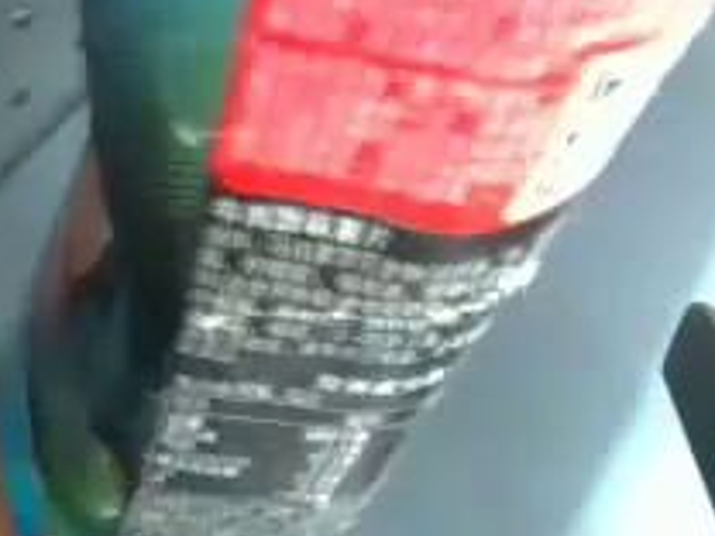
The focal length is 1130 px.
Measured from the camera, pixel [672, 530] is 10.2 in away.
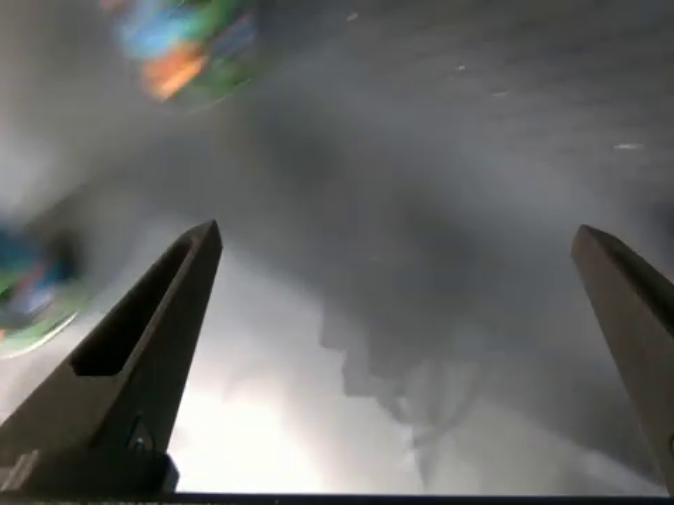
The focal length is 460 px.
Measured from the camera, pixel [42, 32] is 14.7 in away.
